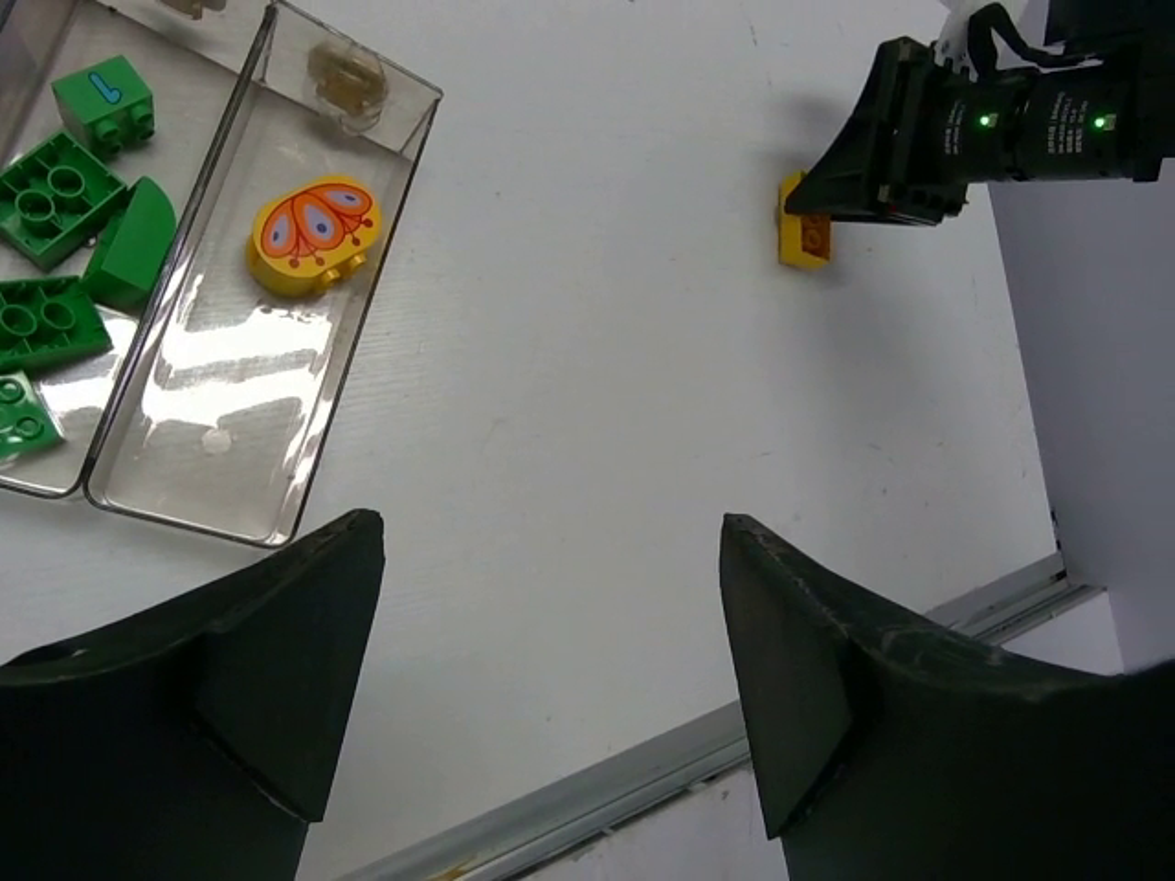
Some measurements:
Looking at the green lego near (103, 100), how wide is it? [millimetres] Reply in plain English.
Answer:
My estimate is 38 millimetres.
Does the rounded yellow oval lego near (313, 237) measure wider than 80 millimetres across?
Answer:
No
please estimate depth for the green brick near (50, 325)
[millimetres] Reply in plain English.
Answer:
Roughly 296 millimetres from the viewpoint.
Estimate the distance between the camera and the green lego near (103, 100). [millimetres] Reply in plain English.
Answer:
The green lego near (103, 100) sits about 300 millimetres away.
What's the spatial distance between the rounded yellow oval lego near (313, 237) and the green brick near (50, 325)? [millimetres] Reply in plain English.
Answer:
That's roughly 114 millimetres.
Quick question, how long is the rounded yellow oval lego near (313, 237)? [millimetres] Reply in plain English.
Answer:
68 millimetres end to end.
